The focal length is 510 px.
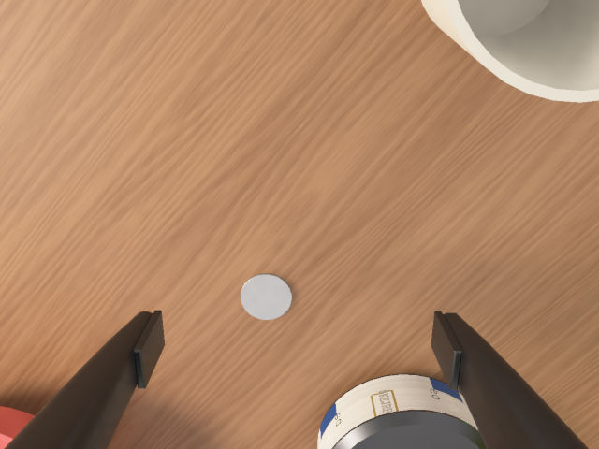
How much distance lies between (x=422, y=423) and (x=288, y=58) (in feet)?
0.550

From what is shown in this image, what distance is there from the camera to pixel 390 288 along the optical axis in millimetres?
244

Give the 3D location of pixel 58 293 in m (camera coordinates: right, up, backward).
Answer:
(-0.114, -0.033, -0.243)

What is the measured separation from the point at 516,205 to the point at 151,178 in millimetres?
162

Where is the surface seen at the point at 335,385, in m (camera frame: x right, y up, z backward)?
(0.018, -0.083, -0.263)

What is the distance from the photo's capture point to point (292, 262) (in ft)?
0.783

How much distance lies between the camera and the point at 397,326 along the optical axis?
251 millimetres

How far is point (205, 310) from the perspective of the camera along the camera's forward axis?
247 mm

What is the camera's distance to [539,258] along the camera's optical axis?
9.41 inches

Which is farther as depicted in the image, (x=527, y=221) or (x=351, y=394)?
(x=351, y=394)

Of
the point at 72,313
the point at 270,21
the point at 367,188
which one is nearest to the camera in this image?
the point at 270,21

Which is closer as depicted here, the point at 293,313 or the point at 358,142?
the point at 358,142

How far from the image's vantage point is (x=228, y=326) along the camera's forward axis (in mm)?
250

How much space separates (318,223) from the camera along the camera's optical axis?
0.760 feet

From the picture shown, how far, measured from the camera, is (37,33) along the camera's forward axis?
202 millimetres

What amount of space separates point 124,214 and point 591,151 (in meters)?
0.206

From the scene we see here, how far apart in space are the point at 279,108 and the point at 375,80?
4.1cm
